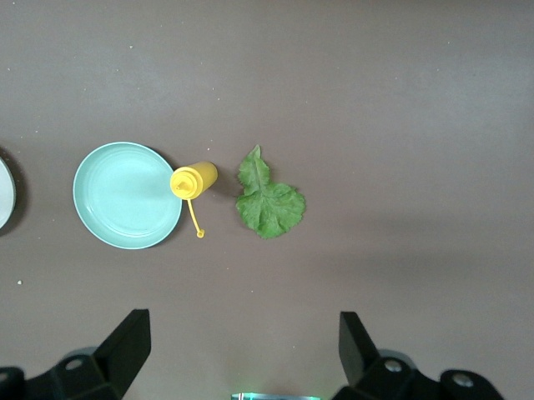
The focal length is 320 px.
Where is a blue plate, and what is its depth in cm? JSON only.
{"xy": [127, 204], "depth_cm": 60.3}
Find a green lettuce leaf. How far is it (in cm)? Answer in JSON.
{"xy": [271, 207], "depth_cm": 59.9}
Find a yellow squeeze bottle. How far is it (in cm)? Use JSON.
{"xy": [192, 179], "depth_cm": 44.9}
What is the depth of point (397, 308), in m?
0.649
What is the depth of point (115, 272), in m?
0.640
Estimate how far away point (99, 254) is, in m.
0.632
